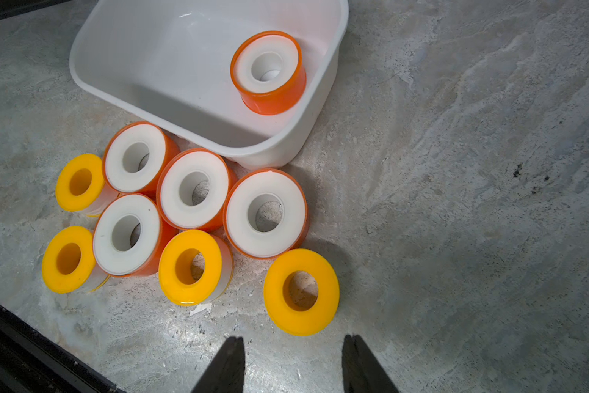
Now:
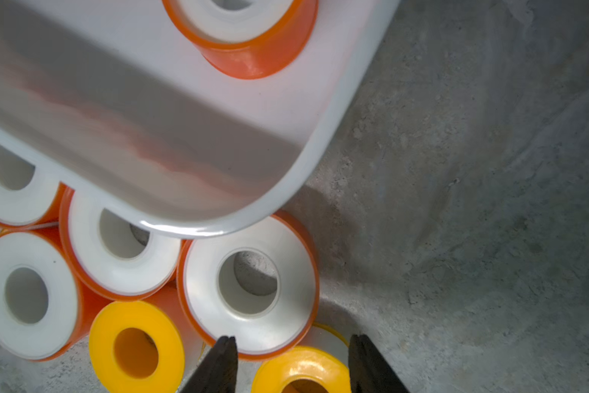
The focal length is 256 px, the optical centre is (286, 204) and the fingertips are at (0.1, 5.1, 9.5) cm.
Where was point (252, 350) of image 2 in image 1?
[266, 254]
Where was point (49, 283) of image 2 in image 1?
[142, 222]
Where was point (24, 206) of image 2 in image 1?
[137, 180]
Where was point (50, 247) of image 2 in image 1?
[148, 201]
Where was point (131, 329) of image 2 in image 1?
[189, 250]
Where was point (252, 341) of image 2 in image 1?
[266, 248]
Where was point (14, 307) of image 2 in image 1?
[115, 243]
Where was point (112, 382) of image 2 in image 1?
[170, 287]
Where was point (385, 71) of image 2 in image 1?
[342, 107]
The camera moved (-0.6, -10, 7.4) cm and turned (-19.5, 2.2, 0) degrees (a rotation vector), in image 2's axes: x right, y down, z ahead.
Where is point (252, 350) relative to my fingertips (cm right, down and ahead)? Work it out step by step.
Match in image 1: (266, 254)
Lens distortion: small
With the camera's turn undone = (266, 254) rotated by (19.5, -2.2, 0) degrees = (256, 166)
Shift in y = 166 − 350 = -184 px
Pixels from centre = 166 − 204 = -38 px
Depth = (focal length × move down − pixels from centre × move ahead) ÷ shift = (256 × (-10) − (-38) × 7.4) ÷ (-184) = (-2560 − (-281.2)) ÷ (-184) = -2278.8 ÷ (-184) = 12.4 cm
Right of the camera ≈ -1.7 cm
Down from the camera ≈ 6.6 cm
Offset = (right, down, depth) − fingertips = (-1.7, 6.6, 12.4) − (0.1, 5.1, 9.5) = (-1.8, 1.5, 2.9) cm
Between the fingers? no
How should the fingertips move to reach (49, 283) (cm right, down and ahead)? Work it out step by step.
Match in image 1: (142, 222)
Lens distortion: small
With the camera's turn undone = (142, 222) rotated by (19.5, -2.2, 0) degrees = (123, 132)
Shift in y = 132 − 283 = -151 px
Pixels from centre = 132 − 204 = -72 px
Depth = (focal length × move down − pixels from centre × move ahead) ÷ shift = (256 × (-10) − (-72) × 7.4) ÷ (-151) = (-2560 − (-532.8)) ÷ (-151) = -2027.2 ÷ (-151) = 13.4 cm
Right of the camera ≈ -12.5 cm
Down from the camera ≈ 3.9 cm
Offset = (right, down, depth) − fingertips = (-12.5, 3.9, 13.4) − (0.1, 5.1, 9.5) = (-12.6, -1.2, 3.9) cm
Between the fingers? no
